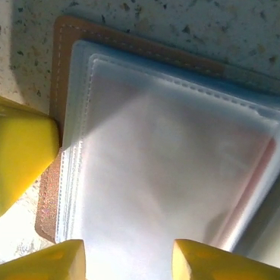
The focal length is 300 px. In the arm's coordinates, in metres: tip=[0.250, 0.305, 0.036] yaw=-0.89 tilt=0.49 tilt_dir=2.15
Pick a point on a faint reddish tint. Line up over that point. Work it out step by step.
Faint reddish tint: at (256, 179)
Spot straight below the gripper: (143, 234)
Gap right in the picture ≈ 0.032 m
Gap up in the picture ≈ 0.031 m
Picture right, in the arm's axes = (cos(yaw), sin(yaw)) = (cos(-0.89), sin(-0.89)) = (0.629, -0.777)
Picture up, in the arm's axes = (-sin(yaw), cos(yaw)) = (0.777, 0.629)
Move = gap right × picture right + gap up × picture up = 0.032 × (0.629, -0.777) + 0.031 × (0.777, 0.629) = (0.044, -0.005) m
Target = tip + move = (0.250, 0.305) + (0.044, -0.005) = (0.294, 0.300) m
Length of the move = √(0.044² + (-0.005)²) = 0.044 m
Lined up before moving (within 0.02 m)? 0.044 ≥ 0.02, so no
